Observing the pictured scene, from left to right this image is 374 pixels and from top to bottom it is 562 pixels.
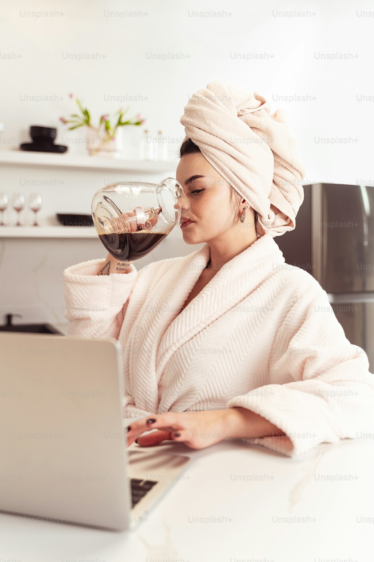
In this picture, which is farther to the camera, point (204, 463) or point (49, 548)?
point (204, 463)

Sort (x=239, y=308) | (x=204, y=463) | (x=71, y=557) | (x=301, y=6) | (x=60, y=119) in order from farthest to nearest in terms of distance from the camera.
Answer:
(x=301, y=6)
(x=60, y=119)
(x=239, y=308)
(x=204, y=463)
(x=71, y=557)

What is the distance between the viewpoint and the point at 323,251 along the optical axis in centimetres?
281

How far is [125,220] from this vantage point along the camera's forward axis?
1182 millimetres

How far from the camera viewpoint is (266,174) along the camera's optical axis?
1.39 metres

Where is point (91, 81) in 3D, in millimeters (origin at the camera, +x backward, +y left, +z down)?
(-3070, 583, -1219)

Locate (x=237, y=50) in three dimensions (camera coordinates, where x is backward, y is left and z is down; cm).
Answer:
(-342, -35, -156)

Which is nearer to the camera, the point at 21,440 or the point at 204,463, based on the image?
the point at 21,440

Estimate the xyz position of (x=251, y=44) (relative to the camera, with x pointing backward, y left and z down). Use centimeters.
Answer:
(-344, -45, -162)

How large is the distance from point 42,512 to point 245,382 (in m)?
0.65

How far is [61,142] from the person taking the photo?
3.03m

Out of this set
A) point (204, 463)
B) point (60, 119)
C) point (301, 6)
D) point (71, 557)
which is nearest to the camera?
point (71, 557)

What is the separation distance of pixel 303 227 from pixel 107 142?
1.27 metres

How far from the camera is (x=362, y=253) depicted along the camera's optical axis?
2930 mm

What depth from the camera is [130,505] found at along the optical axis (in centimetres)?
62

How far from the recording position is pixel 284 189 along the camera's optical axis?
1.44 m

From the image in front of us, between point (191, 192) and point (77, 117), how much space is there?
192 cm

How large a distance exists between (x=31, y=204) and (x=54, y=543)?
2419mm

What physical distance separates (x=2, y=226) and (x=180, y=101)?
1.41m

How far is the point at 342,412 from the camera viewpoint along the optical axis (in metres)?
0.93

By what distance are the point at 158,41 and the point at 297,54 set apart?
1.04 meters

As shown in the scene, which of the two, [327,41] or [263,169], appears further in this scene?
[327,41]

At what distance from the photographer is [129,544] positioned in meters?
0.60
